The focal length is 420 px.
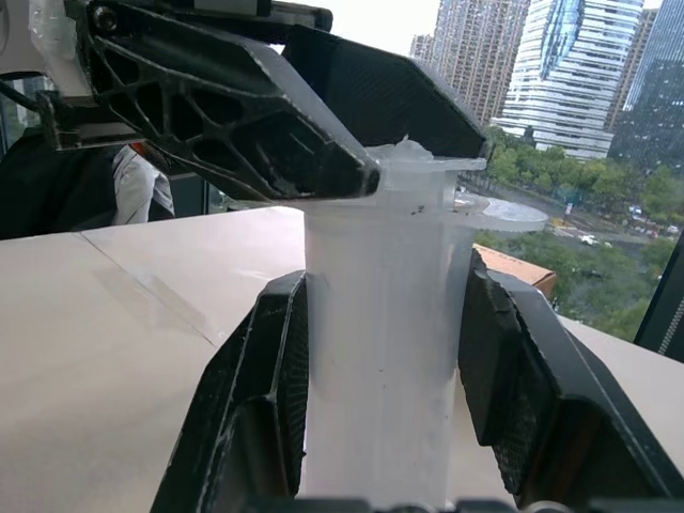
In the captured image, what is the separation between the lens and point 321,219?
0.079 meters

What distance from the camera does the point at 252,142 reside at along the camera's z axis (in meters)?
0.070

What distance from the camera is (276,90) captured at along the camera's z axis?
0.065m

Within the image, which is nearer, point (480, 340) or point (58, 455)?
point (480, 340)

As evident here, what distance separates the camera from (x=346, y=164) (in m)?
0.067

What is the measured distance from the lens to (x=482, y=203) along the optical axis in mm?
80

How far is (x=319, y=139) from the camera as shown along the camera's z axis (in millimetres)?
65

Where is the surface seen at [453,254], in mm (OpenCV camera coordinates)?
(22, 0, 80)

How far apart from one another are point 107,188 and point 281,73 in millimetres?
896

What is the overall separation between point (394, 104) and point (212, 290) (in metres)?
0.399

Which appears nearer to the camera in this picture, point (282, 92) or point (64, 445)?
point (282, 92)

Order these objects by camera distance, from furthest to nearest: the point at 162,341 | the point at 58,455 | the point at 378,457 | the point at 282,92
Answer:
1. the point at 162,341
2. the point at 58,455
3. the point at 378,457
4. the point at 282,92

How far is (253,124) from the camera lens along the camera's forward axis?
0.068m

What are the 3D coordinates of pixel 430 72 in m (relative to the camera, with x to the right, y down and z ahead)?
(0.022, -0.044, 0.099)

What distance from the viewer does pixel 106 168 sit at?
823 mm

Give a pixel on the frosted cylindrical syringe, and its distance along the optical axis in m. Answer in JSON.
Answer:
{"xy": [383, 352], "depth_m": 0.084}

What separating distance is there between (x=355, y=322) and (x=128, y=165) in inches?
34.02

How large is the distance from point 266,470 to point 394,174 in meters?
0.051
